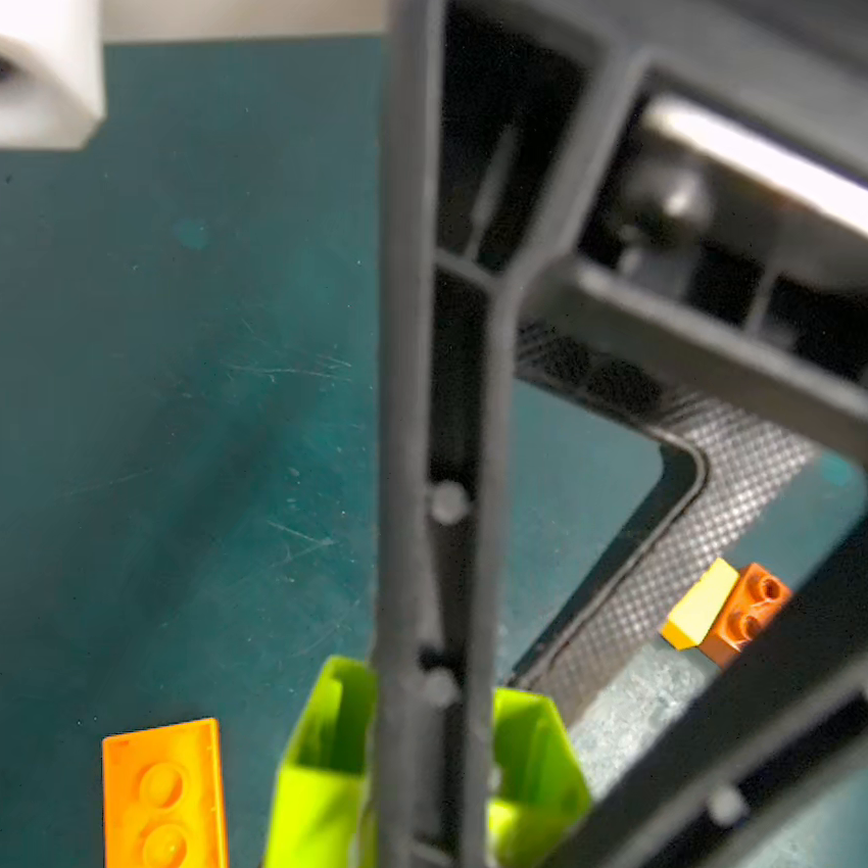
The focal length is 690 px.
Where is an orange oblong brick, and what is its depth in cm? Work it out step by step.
Pixel: (163, 764)
Edge pixels: (105, 863), (225, 860)
Apparent size = √((225 − 105)² + (863 − 860)²) = 120 px
Physical size ≈ 3.4 cm
Depth = focal length × physical size / apparent size = 690 × 3.4 / 120 = 19.6 cm
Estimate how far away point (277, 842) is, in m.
0.071
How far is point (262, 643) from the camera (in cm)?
22.5
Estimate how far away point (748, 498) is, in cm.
8.7
